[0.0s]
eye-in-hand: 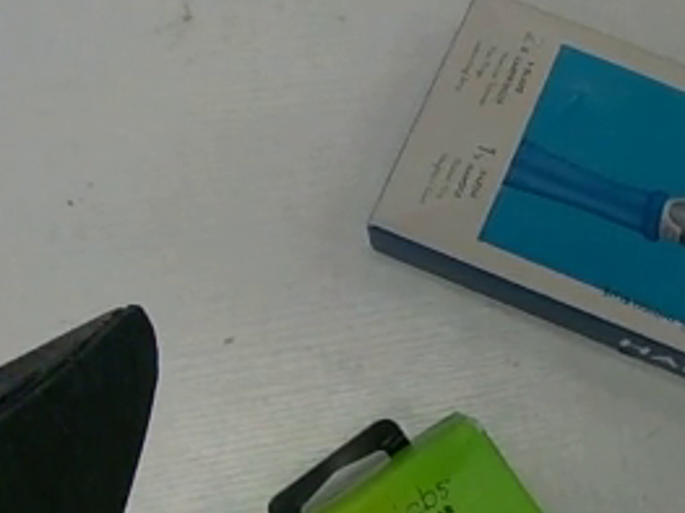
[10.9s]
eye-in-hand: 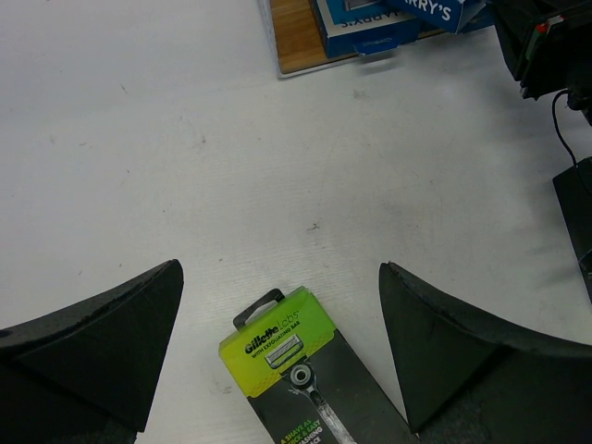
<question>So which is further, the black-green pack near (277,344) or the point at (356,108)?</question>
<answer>point at (356,108)</answer>
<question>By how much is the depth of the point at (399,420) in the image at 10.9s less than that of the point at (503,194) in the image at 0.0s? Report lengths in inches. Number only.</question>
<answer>3.8</answer>
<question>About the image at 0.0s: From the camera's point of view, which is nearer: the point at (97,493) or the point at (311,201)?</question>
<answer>point at (97,493)</answer>
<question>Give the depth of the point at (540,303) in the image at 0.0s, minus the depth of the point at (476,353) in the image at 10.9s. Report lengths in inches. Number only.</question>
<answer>12.4</answer>
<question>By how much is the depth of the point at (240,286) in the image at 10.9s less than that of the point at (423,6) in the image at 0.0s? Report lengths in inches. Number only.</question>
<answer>2.6</answer>
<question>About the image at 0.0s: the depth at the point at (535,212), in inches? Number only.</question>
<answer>15.2</answer>
